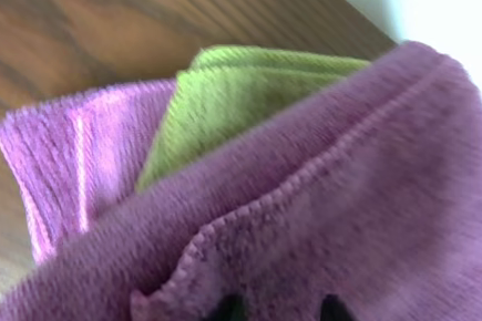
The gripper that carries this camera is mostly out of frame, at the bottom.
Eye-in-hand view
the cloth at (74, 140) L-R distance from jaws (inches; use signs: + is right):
-2.8
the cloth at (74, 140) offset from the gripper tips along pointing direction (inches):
2.0
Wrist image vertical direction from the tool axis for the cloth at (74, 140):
up
